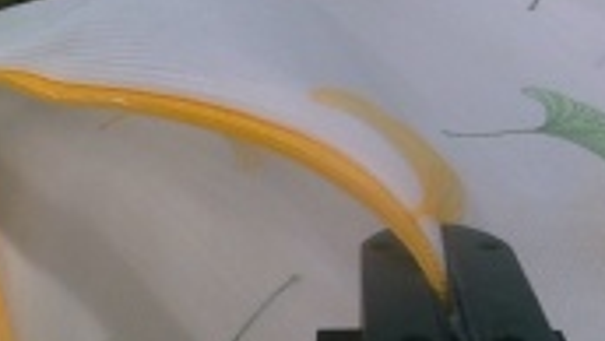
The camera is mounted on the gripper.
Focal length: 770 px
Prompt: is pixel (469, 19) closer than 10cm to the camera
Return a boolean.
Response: false

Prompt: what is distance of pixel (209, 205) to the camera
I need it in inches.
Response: It's 7.3in away.

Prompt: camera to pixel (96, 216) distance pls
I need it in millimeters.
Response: Somewhere near 196mm.

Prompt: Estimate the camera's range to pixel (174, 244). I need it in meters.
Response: Roughly 0.189m from the viewpoint.

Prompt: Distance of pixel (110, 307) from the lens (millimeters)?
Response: 186mm.

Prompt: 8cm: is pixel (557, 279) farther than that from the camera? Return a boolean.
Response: true

